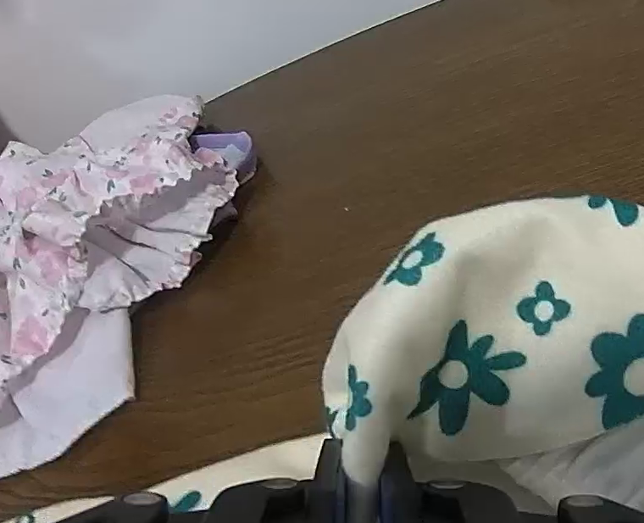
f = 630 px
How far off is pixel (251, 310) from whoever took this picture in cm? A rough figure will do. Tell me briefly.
27 cm, roughly.
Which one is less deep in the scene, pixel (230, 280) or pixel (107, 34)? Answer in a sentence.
Pixel (230, 280) is closer.
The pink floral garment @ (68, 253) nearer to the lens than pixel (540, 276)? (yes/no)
no
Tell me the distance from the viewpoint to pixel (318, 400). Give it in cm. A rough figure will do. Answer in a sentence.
That's 21 cm.
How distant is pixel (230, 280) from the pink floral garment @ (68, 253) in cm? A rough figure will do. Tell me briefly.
8 cm
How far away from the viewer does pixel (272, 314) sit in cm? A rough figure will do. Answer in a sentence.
It's roughly 26 cm from the lens.
